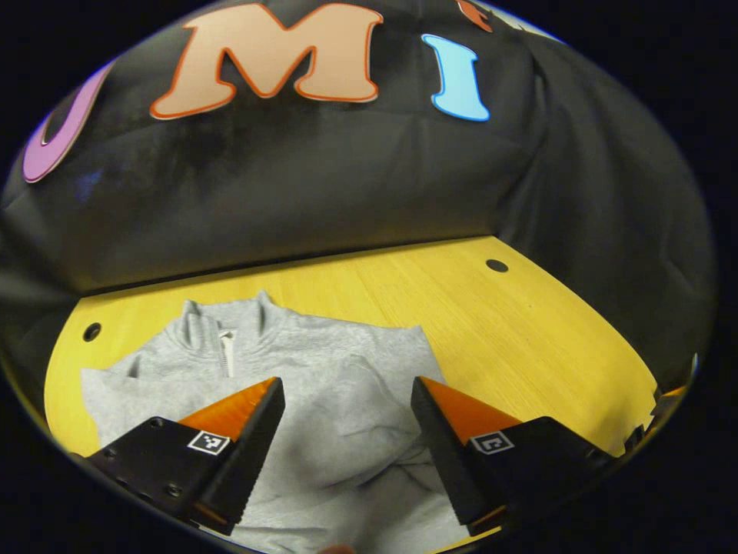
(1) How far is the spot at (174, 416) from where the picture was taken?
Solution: 13.8 cm
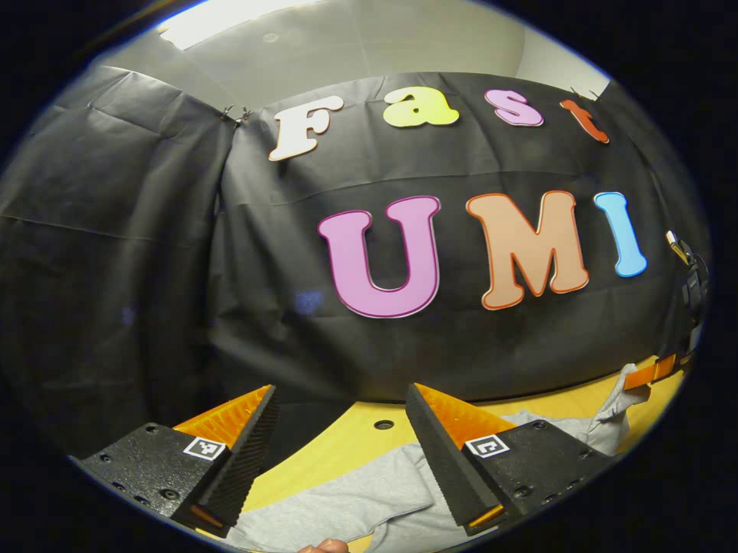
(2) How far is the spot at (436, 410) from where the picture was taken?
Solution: 10.6 cm
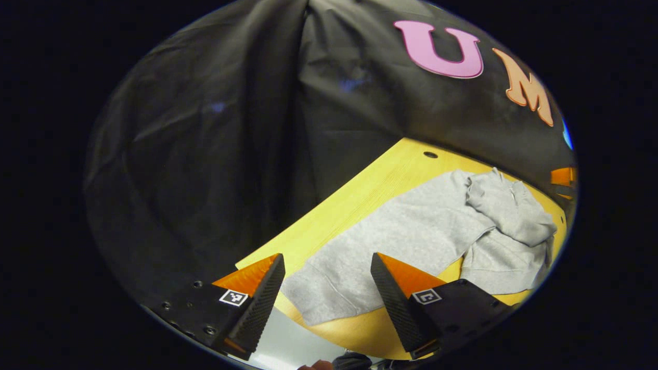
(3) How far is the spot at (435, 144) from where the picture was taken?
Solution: 54.3 cm
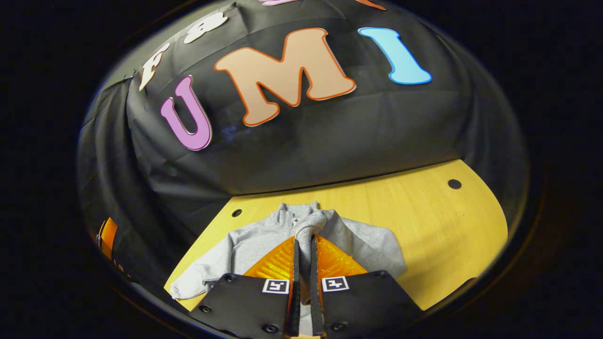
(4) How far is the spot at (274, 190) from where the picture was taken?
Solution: 63.1 cm
